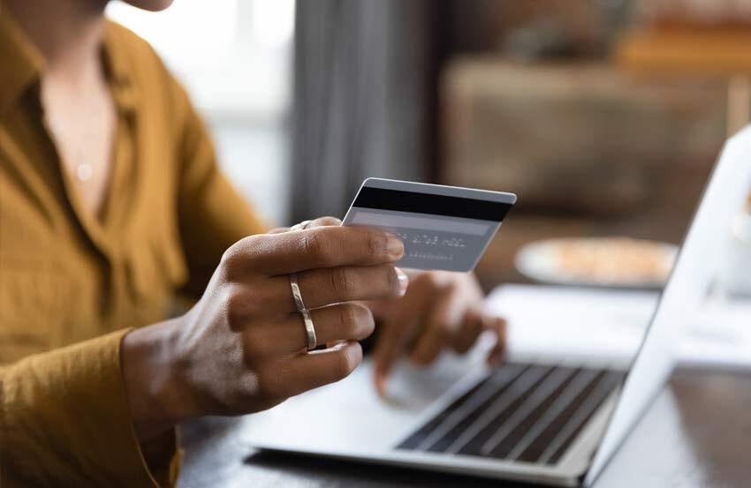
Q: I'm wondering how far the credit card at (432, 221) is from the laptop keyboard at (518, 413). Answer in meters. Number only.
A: 0.251
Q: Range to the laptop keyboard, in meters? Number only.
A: 0.985
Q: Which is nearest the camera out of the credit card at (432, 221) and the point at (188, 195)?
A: credit card at (432, 221)
